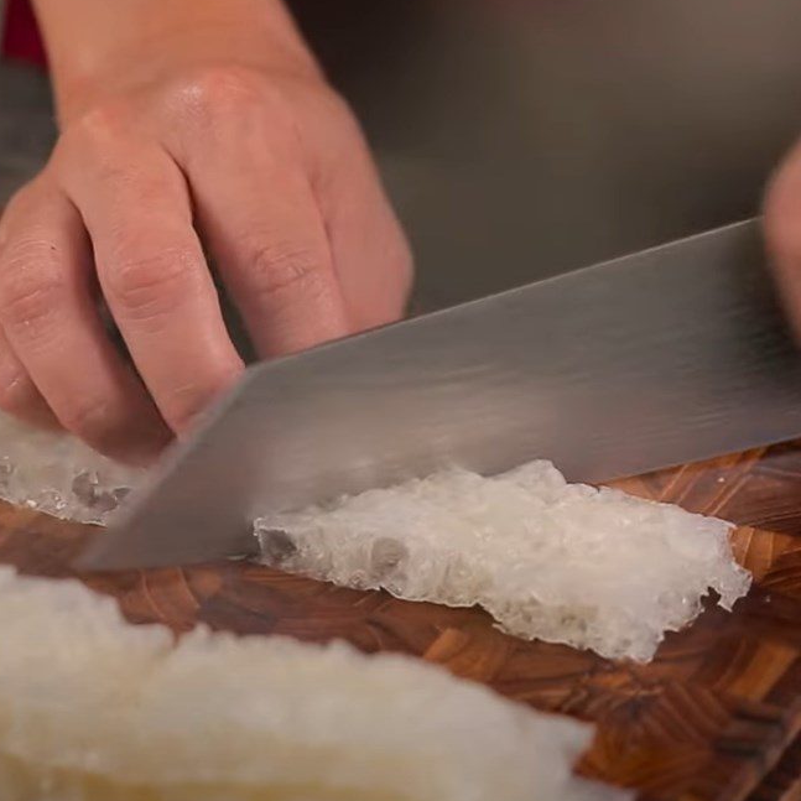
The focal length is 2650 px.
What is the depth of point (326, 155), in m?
0.565
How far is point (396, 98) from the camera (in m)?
0.694
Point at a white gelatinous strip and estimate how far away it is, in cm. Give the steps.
Pixel: (520, 554)
Endpoints: (256, 528), (747, 580)
Apparent span = √((747 − 256)² + (580 − 528)²) = 494 px
Actual span ≈ 9.3 cm
Distance = focal length × actual span ÷ apparent span = 2650 × 9.3 ÷ 494 = 49.9 cm
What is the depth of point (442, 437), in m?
0.522
